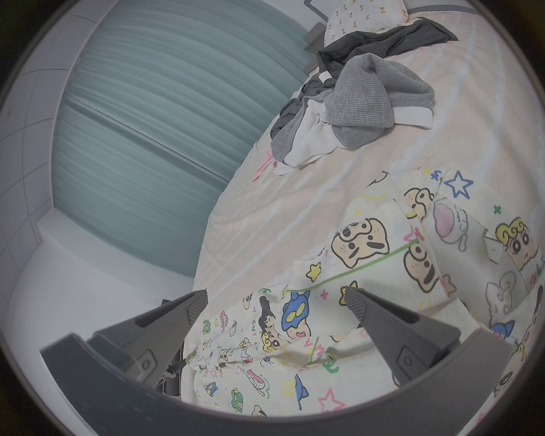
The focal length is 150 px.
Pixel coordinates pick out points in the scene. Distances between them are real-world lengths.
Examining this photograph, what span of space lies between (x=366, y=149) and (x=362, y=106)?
0.06 m

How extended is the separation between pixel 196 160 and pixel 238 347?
144.5 cm

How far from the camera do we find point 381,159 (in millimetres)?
153

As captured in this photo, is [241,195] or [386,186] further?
[241,195]

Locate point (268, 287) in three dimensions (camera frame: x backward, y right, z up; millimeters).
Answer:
(-227, -7, -113)

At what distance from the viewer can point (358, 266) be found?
107 mm

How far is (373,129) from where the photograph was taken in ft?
0.53

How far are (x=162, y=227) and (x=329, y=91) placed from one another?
6.412 feet

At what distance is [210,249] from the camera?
0.71 meters

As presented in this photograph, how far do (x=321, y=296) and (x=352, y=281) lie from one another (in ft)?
0.11

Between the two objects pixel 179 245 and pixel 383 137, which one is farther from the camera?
pixel 179 245

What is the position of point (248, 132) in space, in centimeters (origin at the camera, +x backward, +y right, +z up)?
(-121.2, -21.8, 78.6)

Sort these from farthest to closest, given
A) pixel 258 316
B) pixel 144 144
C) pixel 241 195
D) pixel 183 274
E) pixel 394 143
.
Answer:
pixel 183 274 → pixel 144 144 → pixel 241 195 → pixel 258 316 → pixel 394 143

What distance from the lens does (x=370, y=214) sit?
11.7 centimetres

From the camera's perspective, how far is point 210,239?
81.6 cm

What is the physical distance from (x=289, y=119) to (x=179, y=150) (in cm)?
126.8

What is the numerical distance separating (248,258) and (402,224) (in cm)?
30.6

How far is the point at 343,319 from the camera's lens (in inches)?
3.93

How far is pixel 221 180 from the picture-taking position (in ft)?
4.58

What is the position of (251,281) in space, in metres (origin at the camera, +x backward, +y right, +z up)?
(-0.288, -0.043, -0.130)

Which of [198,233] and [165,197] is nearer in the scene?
[165,197]

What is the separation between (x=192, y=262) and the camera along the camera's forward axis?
1877 mm

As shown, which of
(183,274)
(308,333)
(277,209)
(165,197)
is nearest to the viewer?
(308,333)
